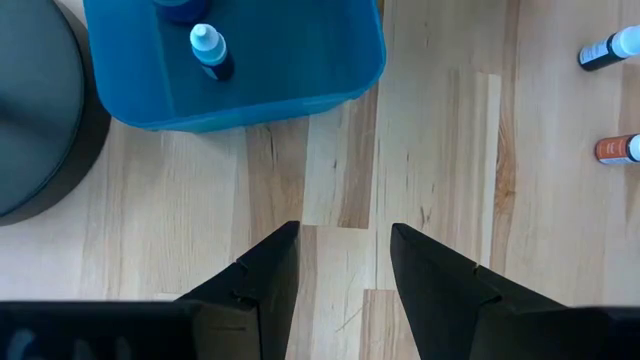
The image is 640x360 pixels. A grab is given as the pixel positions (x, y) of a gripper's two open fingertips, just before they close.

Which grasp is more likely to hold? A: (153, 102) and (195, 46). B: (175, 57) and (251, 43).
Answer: B

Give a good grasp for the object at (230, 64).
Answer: [[186, 76], [246, 46]]

